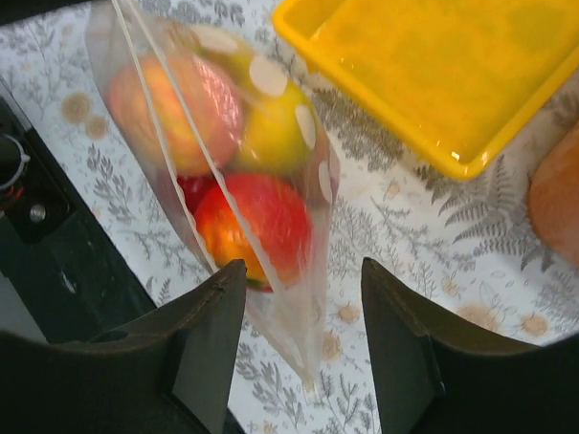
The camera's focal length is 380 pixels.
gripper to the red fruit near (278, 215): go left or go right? Left
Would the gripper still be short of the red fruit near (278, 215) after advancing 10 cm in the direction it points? No
